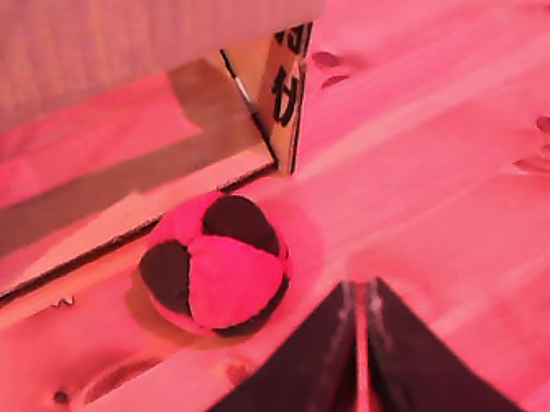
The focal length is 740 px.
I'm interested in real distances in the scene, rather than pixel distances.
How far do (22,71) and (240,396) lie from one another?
0.531 feet

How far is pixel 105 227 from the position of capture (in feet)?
1.071

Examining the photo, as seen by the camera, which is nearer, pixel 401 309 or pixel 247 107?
pixel 401 309

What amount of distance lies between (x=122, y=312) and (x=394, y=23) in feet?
0.748

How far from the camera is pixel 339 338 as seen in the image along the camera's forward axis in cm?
10.5

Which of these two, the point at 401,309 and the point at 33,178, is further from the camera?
the point at 33,178

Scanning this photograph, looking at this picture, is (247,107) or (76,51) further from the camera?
(247,107)

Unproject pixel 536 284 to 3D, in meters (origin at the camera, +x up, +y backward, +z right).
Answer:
(-0.036, -0.333, 0.118)

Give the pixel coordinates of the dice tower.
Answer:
(97,9)

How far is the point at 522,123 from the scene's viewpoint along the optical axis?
387 millimetres

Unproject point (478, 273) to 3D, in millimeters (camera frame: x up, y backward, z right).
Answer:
(-31, -335, 92)

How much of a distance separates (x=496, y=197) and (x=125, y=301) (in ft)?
0.591

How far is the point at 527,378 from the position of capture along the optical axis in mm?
309

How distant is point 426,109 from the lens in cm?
38.9

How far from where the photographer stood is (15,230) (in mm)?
314

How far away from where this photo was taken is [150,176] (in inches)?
13.23

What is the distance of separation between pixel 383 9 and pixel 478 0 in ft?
0.203

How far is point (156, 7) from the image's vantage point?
22.9 centimetres
